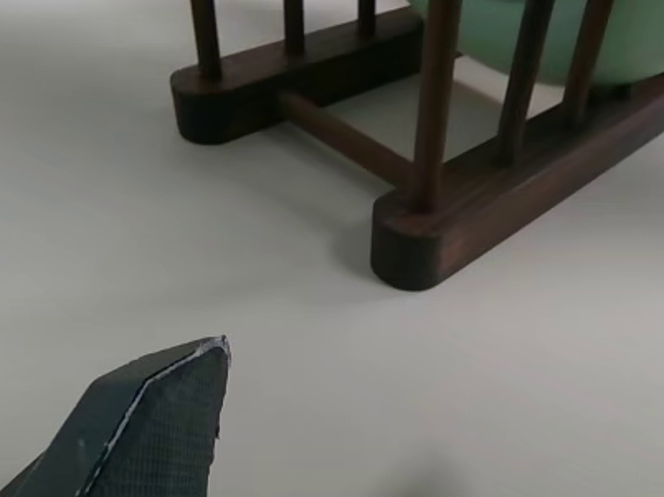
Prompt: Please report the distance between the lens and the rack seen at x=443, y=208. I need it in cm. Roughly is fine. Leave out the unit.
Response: 19

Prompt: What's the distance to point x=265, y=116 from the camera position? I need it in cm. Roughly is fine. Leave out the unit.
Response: 25

